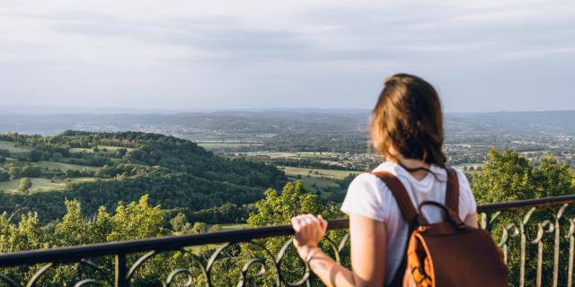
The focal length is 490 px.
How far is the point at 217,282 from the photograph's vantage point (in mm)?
30109

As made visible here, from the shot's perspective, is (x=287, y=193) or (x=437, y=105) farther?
(x=287, y=193)

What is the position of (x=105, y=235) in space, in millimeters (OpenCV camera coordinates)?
(-13943, 7058, 37688)

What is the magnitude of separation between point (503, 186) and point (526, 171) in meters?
1.35

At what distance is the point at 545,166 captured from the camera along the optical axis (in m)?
27.3

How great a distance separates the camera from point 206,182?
226 feet

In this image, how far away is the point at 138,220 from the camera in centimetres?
3631

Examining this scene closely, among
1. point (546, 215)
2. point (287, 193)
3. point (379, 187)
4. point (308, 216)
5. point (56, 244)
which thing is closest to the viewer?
point (379, 187)

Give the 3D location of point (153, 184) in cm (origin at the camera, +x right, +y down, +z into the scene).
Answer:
(-1808, 550, 6619)

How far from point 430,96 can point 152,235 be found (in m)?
36.6

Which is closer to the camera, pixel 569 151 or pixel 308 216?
pixel 308 216

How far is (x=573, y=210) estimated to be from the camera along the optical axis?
24516 mm

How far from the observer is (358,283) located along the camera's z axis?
1.89 m

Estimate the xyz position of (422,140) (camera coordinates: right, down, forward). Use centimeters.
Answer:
(53, -1, 192)

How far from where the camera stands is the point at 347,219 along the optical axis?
107 inches

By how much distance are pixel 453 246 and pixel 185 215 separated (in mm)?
53601

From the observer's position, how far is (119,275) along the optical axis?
7.55 ft

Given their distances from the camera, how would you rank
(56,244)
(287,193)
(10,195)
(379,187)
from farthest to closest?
(10,195) → (56,244) → (287,193) → (379,187)

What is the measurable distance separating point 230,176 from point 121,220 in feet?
125

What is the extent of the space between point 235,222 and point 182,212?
8.45 meters

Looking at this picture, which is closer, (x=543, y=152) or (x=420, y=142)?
(x=420, y=142)

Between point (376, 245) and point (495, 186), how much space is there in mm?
26668

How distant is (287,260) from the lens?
25672mm
